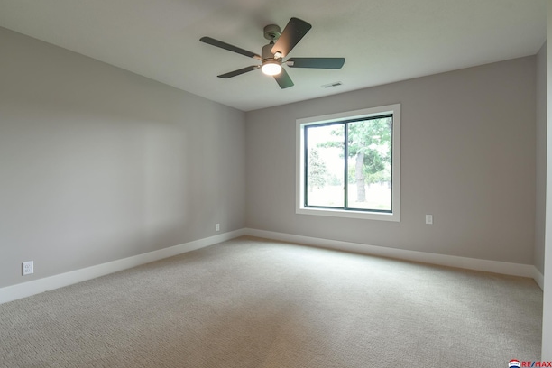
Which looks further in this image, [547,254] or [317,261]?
[317,261]

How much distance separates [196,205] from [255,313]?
2.52m

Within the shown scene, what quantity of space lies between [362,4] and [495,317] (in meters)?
2.92

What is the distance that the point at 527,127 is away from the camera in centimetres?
293

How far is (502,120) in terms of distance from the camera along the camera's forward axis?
305cm

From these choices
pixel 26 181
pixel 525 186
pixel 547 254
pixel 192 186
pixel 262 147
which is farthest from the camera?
pixel 262 147

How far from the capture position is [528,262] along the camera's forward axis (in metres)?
2.95

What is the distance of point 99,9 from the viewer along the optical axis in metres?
2.09

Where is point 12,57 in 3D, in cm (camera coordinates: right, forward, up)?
(-263, 237, 126)

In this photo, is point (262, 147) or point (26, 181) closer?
point (26, 181)

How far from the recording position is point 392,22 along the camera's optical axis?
227 centimetres

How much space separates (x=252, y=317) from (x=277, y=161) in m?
3.22

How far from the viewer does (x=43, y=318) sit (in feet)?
6.78

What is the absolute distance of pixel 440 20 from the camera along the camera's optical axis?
223 cm

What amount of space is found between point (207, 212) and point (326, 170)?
2.35 meters

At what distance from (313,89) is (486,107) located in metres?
2.33

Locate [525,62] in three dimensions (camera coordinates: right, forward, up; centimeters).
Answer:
(299, 292, 146)

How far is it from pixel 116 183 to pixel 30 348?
6.32 feet

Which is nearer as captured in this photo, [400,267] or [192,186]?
[400,267]

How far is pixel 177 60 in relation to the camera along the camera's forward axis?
2989 millimetres

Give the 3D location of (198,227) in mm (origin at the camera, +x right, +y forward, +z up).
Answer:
(-1366, 4264, -772)

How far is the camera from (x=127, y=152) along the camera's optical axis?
10.8ft

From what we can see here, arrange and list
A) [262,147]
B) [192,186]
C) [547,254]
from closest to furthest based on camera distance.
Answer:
[547,254] → [192,186] → [262,147]
